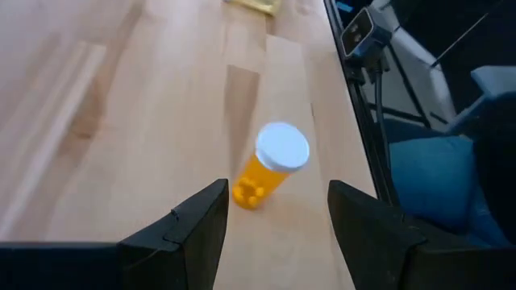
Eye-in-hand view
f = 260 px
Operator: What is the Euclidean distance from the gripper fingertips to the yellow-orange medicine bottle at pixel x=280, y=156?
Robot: The yellow-orange medicine bottle at pixel x=280, y=156 is 16 millimeters away.
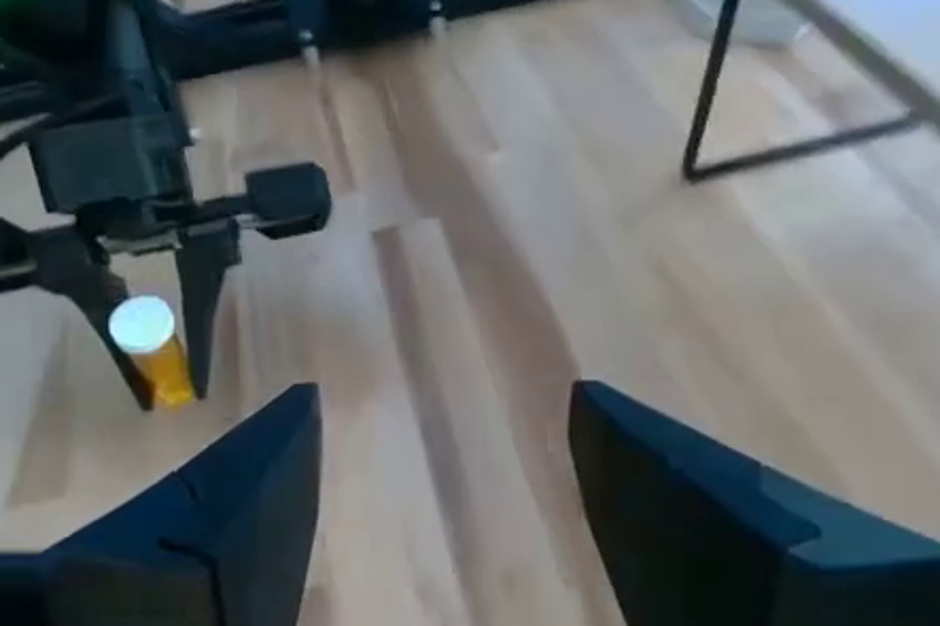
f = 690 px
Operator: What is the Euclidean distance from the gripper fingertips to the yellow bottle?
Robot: The yellow bottle is 220 millimeters away.
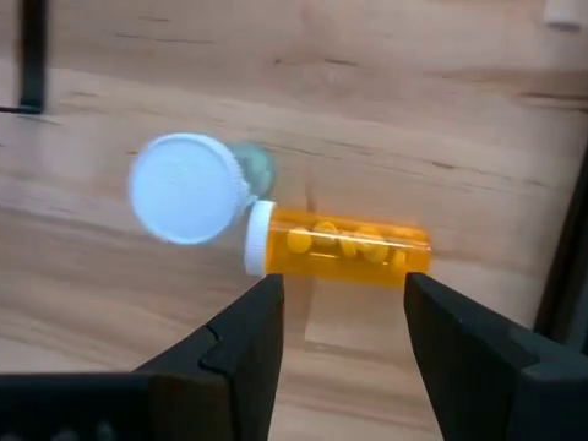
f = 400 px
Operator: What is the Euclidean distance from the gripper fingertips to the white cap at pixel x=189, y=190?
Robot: The white cap at pixel x=189, y=190 is 50 millimeters away.
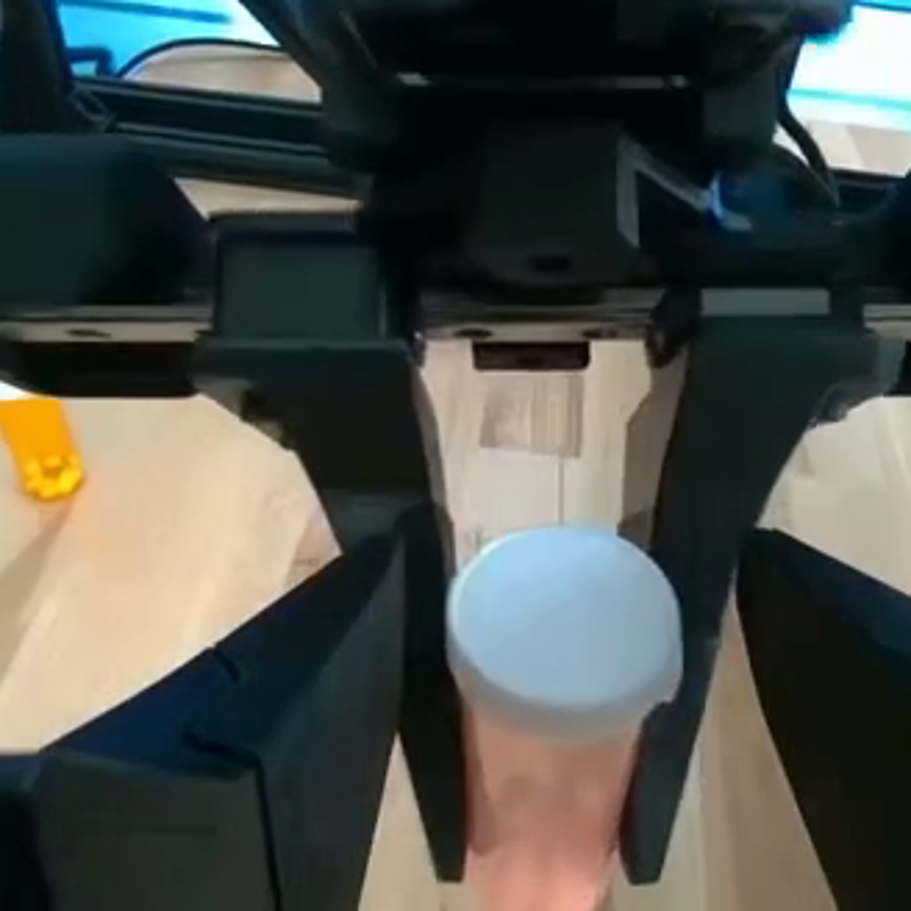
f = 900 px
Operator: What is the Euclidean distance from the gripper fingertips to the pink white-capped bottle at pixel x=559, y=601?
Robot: The pink white-capped bottle at pixel x=559, y=601 is 7 millimeters away.
